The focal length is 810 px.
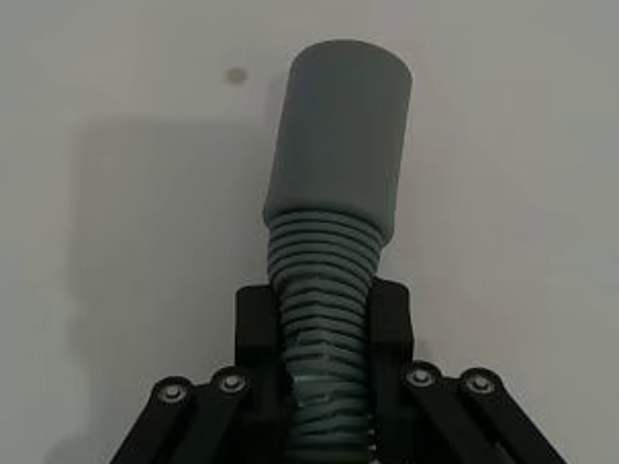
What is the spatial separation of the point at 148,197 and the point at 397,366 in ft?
0.272

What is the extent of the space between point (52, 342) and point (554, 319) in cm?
12.0

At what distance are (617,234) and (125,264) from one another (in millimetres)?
125

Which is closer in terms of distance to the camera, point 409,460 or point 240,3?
point 409,460

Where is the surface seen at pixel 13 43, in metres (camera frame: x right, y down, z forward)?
(-0.084, -0.053, 0.224)

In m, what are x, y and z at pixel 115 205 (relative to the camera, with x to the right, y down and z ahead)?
(-0.049, -0.007, 0.203)

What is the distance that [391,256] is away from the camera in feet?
0.658

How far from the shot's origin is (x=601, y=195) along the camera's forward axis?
213mm

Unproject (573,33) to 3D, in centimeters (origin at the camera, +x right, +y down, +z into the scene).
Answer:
(7.8, -5.9, 23.7)

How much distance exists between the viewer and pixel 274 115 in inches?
8.57

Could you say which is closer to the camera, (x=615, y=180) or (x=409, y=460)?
(x=409, y=460)

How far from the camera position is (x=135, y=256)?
0.647 ft

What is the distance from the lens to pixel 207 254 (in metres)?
0.199

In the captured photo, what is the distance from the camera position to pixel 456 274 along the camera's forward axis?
200mm

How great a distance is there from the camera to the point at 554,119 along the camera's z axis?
223mm

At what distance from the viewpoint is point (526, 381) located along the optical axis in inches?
7.40

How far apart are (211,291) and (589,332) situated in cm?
9.1

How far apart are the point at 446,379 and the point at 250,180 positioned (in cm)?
8.0

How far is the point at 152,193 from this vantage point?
8.08 inches

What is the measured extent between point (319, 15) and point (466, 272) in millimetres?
89
